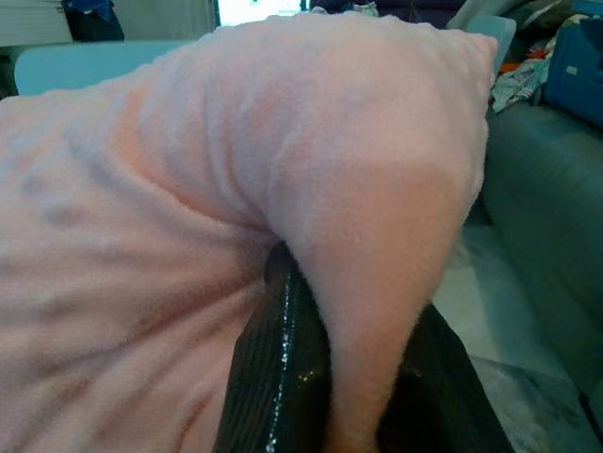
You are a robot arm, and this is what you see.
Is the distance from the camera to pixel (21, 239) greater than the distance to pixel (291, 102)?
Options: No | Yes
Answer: Yes
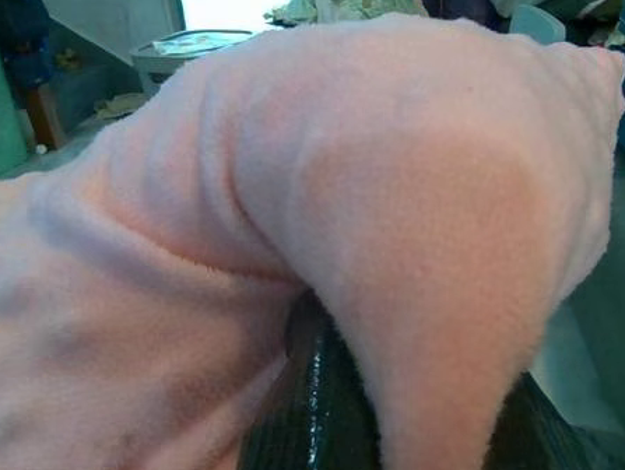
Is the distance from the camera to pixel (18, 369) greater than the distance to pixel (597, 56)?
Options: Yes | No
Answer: No
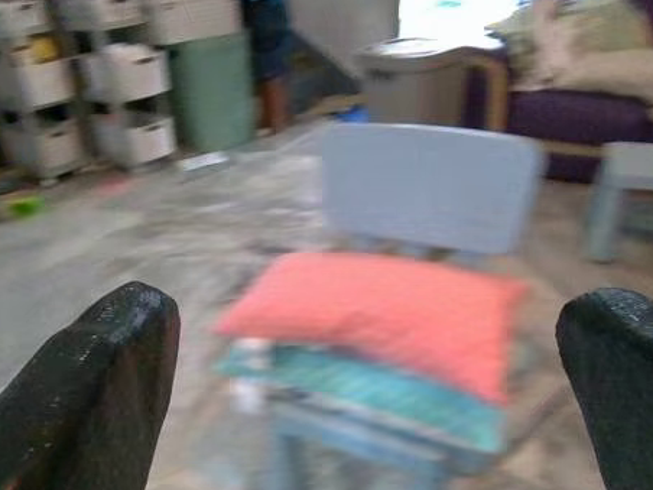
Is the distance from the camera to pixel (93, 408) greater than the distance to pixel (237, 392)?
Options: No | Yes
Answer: No
